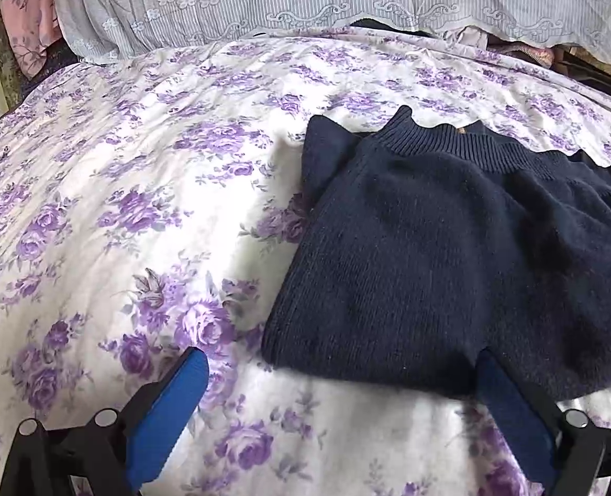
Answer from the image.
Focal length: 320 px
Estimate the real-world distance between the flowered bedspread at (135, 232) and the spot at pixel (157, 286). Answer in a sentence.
The straight-line distance between the flowered bedspread at (135, 232) and the spot at pixel (157, 286) is 0.042 m.
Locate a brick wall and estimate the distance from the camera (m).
I can't tell, because I don't see any brick wall.
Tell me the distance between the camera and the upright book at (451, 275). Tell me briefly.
No upright book in view, so I can't say.
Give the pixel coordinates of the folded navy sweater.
(491, 263)
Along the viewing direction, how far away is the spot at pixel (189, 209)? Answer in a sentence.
Measured from the camera, the spot at pixel (189, 209) is 0.180 m away.
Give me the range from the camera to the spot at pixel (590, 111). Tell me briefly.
The depth of the spot at pixel (590, 111) is 0.316 m.
